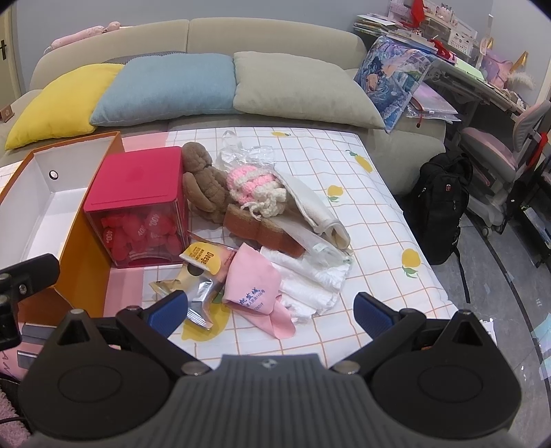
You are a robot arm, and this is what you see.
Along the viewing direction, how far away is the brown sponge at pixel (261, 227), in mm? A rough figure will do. 340
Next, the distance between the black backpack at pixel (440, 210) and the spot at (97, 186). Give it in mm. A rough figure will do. 968
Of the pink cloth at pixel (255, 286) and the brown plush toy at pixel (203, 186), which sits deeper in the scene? brown plush toy
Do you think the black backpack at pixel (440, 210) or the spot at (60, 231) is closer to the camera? spot at (60, 231)
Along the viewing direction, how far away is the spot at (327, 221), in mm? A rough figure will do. 324
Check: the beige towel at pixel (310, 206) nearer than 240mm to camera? No.
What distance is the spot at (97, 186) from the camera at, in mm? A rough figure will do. 265
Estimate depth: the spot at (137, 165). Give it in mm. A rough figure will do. 297
